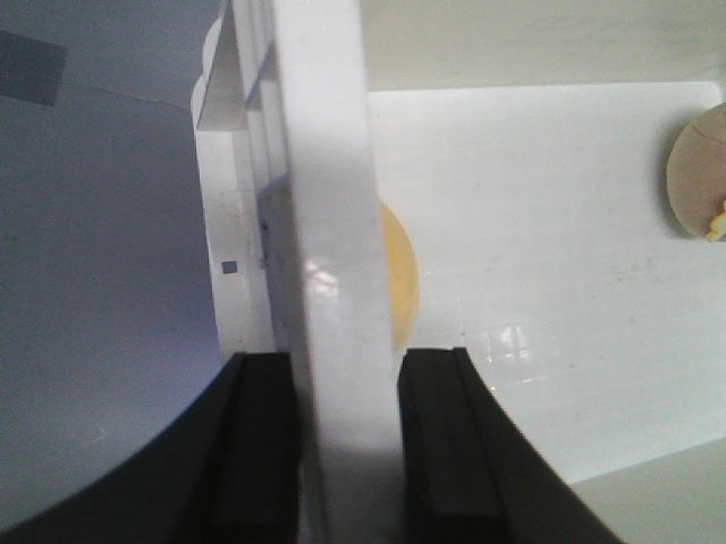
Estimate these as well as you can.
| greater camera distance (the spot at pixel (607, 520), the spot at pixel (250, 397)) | the spot at pixel (607, 520) |
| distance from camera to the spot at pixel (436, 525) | 65 mm |
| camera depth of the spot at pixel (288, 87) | 85 mm |
